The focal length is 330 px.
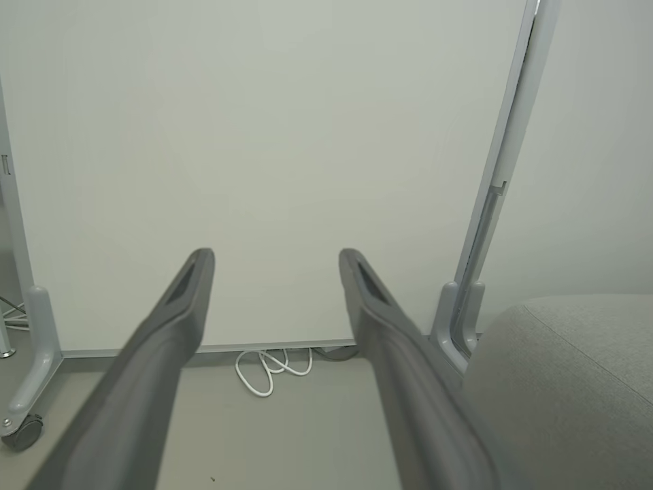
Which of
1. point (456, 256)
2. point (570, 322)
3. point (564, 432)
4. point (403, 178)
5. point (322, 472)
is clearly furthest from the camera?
point (456, 256)

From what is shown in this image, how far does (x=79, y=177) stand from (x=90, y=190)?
0.101ft

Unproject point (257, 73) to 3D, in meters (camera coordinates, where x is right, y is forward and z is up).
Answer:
(-0.126, 0.590, 0.318)

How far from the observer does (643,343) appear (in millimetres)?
497

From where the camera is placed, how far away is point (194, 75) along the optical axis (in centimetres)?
56.3

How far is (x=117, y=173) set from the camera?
58.8 centimetres

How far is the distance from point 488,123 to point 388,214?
29.0 centimetres

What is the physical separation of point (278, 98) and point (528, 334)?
59.9 centimetres

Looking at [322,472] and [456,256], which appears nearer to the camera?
[322,472]

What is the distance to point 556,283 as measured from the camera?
997mm

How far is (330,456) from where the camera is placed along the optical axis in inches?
26.11

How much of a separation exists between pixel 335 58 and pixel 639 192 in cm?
89.8

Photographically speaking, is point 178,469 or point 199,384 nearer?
point 178,469

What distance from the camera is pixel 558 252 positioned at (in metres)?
0.952

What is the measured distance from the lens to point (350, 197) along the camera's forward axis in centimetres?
73.4

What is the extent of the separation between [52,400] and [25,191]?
0.458m

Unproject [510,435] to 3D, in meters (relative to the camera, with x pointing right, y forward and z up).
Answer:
(0.299, 0.573, -0.310)

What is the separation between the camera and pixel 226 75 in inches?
22.76

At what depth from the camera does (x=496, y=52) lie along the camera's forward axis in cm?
69.4

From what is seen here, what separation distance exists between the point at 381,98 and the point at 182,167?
419 millimetres

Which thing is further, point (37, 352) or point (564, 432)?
point (37, 352)

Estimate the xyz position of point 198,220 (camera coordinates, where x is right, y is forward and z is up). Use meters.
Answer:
(-0.265, 0.664, 0.050)

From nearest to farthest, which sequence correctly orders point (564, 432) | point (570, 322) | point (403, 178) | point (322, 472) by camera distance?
point (564, 432) < point (570, 322) < point (322, 472) < point (403, 178)
